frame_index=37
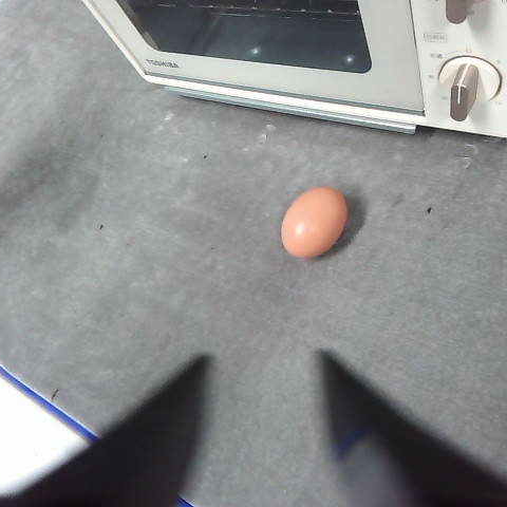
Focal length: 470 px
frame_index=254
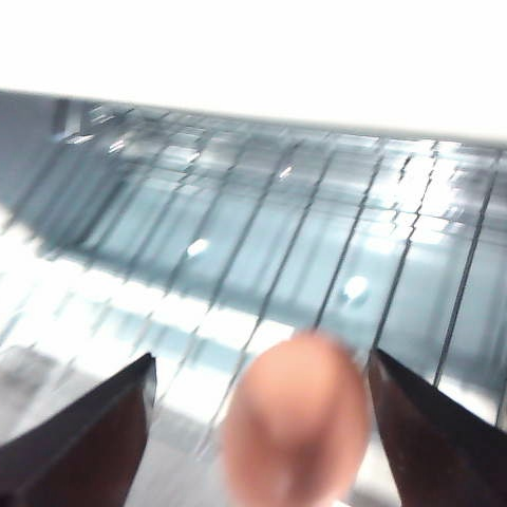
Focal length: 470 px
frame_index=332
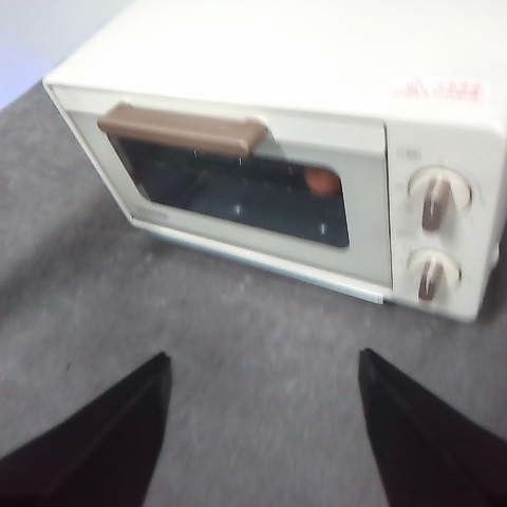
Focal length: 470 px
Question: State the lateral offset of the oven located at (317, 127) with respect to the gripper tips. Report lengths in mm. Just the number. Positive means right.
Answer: 34

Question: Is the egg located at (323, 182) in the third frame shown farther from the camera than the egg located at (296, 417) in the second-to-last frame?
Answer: Yes

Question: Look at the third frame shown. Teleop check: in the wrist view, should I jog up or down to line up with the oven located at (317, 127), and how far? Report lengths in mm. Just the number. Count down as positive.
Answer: -37

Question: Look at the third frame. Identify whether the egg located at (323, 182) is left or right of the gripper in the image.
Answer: right

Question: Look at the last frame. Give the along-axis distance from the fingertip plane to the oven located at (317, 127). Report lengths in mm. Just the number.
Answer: 200

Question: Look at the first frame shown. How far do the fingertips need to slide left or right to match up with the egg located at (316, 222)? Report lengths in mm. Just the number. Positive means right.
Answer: 38

